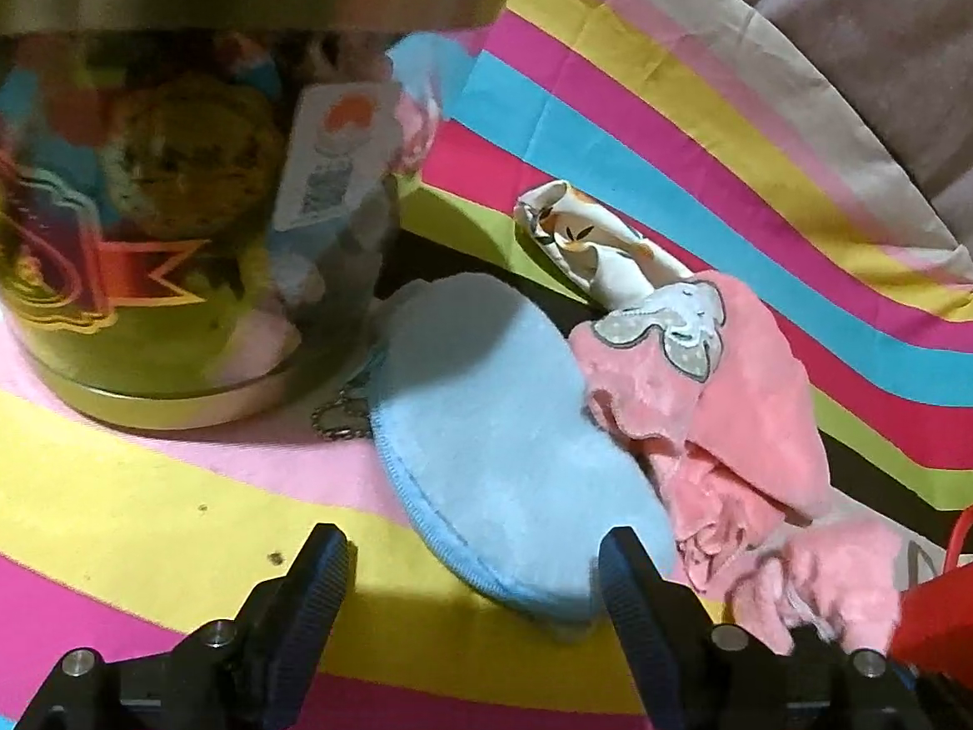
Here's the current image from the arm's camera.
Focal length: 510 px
Q: If you tore the picture into two strips with a vertical tear separating the metal-lidded jar at (x=204, y=38) from the light blue soft pouch at (x=510, y=482), which strip would the light blue soft pouch at (x=510, y=482) be on, the left or right strip?
A: Right.
Q: Does nudging the light blue soft pouch at (x=510, y=482) on its right side, as the camera sees it, move it farther or closer, relative to the metal-lidded jar at (x=204, y=38)?
A: Closer.
Q: Of the metal-lidded jar at (x=204, y=38) and the light blue soft pouch at (x=510, y=482), is the metal-lidded jar at (x=204, y=38) the one that isn't nearer the camera?
A: No.
Q: If an ultrasonic sensor beside the lens pinged both, which echo would return first: the metal-lidded jar at (x=204, y=38) or the light blue soft pouch at (x=510, y=482)?
A: The metal-lidded jar.
